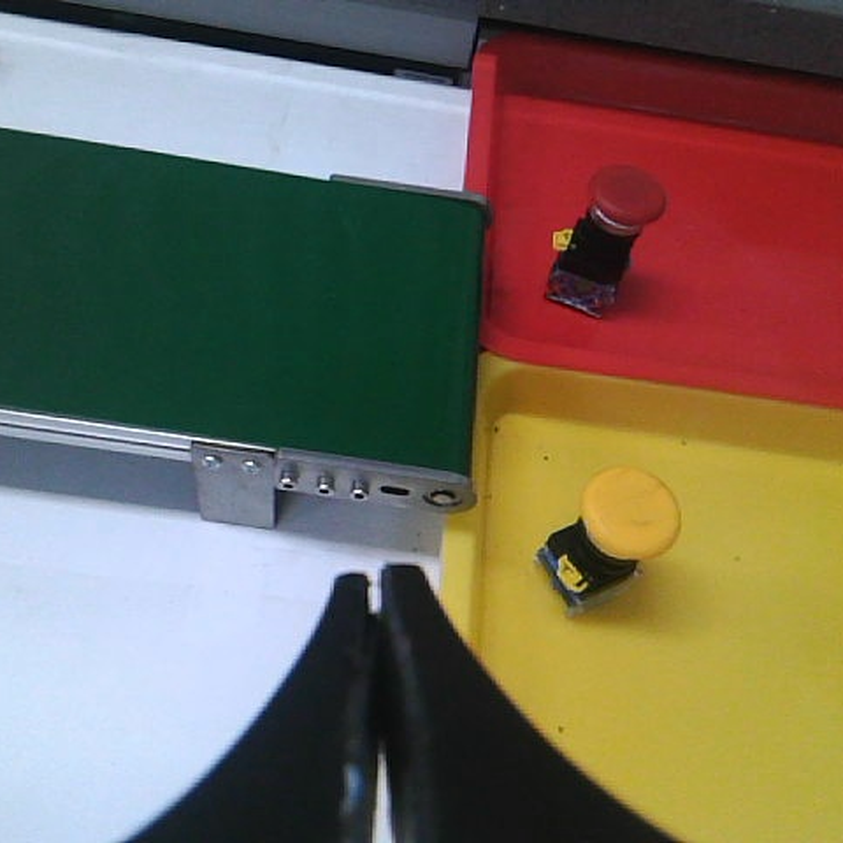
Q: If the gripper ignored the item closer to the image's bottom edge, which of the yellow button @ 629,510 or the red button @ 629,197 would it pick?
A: the red button
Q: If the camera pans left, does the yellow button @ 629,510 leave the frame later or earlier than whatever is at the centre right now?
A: earlier
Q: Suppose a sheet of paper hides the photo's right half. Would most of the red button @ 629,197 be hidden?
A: yes
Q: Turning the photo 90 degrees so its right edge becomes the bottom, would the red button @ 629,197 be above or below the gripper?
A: below
